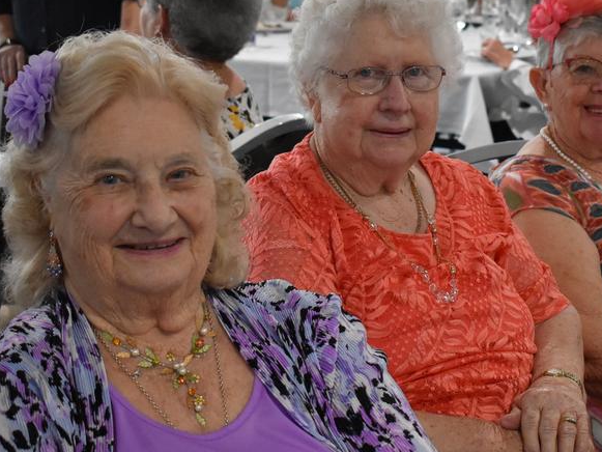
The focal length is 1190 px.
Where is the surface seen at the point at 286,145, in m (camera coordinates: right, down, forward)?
(-0.03, -0.17, 2.44)

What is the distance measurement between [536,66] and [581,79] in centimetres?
17

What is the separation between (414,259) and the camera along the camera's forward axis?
1875mm

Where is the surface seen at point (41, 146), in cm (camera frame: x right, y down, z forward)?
(-31, -9, 142)

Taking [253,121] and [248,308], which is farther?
[253,121]

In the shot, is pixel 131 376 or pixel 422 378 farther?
pixel 422 378

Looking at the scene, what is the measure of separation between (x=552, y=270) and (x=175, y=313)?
902 millimetres

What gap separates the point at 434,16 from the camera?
1940 millimetres

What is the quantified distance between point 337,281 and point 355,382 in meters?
0.35

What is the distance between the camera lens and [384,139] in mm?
1909

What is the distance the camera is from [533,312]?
2.00 meters

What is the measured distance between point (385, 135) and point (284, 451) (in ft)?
2.16

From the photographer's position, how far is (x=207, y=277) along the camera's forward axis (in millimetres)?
1537

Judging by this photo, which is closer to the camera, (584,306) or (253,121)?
(584,306)

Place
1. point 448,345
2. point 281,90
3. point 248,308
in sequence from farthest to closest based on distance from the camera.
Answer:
point 281,90 > point 448,345 > point 248,308

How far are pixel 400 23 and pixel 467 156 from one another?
0.56 m

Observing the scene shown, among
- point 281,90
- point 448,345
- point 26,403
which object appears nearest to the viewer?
point 26,403

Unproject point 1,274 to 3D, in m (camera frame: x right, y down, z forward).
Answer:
(-0.48, 0.08, 1.94)

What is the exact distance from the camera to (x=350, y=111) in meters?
1.92

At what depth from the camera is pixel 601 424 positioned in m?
2.11

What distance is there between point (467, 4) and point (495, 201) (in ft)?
14.0

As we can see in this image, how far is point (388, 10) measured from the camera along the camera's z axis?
1915 mm

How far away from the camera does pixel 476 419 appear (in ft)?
5.86
